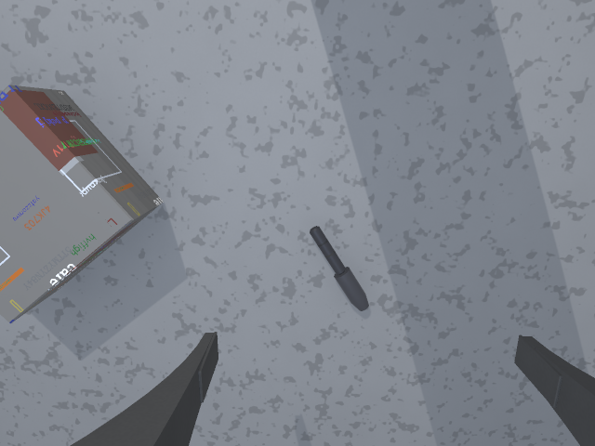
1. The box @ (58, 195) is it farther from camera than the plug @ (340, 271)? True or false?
False
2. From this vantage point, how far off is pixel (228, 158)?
From the lens, pixel (228, 158) is about 0.205 metres away.
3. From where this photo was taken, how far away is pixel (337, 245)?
The picture puts pixel (337, 245) at a depth of 0.216 metres.
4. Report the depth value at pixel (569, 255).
The range from the camera to pixel (569, 255) is 0.215 metres.
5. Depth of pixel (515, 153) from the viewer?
In this image, the depth of pixel (515, 153) is roughly 0.201 metres.
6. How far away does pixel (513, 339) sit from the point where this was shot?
The z-distance from the camera to pixel (513, 339) is 0.230 metres.
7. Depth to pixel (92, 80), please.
Pixel (92, 80) is at a depth of 0.195 metres.
